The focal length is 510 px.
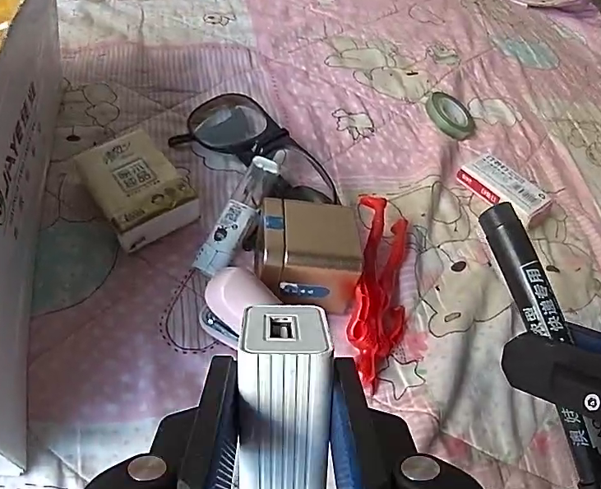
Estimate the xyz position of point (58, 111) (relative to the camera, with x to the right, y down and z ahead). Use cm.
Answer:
(-19.0, -10.5, 35.7)

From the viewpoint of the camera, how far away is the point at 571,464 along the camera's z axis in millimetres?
250

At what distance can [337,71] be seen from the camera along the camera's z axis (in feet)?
1.47

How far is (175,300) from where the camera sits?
278 mm

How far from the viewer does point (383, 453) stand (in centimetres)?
8.6

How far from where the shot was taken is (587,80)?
56.5cm

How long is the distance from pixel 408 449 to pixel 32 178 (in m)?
0.26

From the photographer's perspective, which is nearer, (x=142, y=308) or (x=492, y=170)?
(x=142, y=308)

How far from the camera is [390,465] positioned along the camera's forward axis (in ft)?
0.27

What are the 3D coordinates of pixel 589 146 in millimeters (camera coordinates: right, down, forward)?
(306, -103, 465)

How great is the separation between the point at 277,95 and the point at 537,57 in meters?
0.38

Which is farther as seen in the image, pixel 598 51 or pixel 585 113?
pixel 598 51

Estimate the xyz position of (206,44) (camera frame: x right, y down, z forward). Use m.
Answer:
(-0.086, -0.187, 0.440)

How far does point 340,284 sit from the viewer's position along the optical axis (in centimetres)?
26.8

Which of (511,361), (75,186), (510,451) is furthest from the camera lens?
(75,186)

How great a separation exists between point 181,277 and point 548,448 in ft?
0.79

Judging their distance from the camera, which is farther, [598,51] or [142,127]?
[598,51]

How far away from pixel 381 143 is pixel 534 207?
131 mm

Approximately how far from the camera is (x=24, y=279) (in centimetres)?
24.4

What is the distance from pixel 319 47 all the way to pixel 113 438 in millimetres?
396

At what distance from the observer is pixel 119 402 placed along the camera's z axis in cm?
23.6

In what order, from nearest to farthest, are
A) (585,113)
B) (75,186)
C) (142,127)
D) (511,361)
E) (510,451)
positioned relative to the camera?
1. (511,361)
2. (510,451)
3. (75,186)
4. (142,127)
5. (585,113)

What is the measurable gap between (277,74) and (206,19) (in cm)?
11.7
